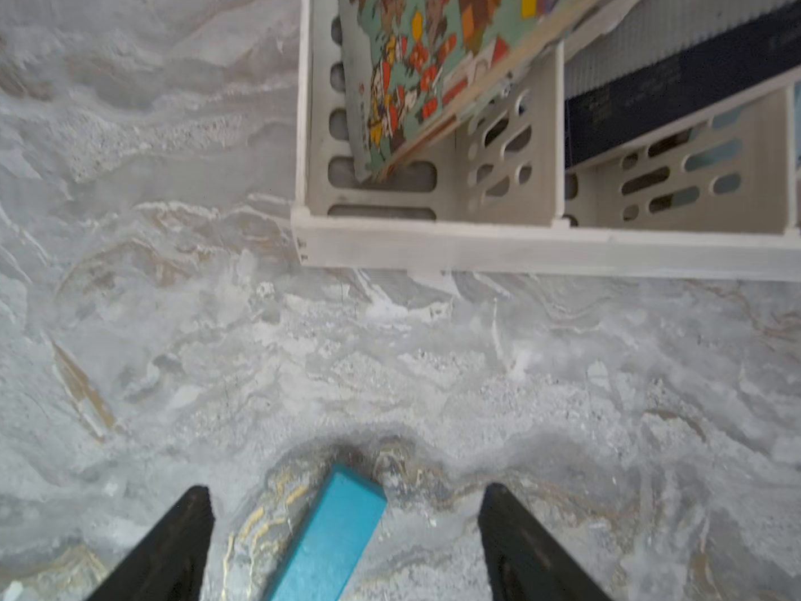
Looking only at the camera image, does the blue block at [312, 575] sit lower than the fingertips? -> yes
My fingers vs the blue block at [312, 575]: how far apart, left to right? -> 18 millimetres left
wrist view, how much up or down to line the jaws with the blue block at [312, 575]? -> 106 millimetres down
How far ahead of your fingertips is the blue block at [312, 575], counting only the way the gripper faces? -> 43 millimetres
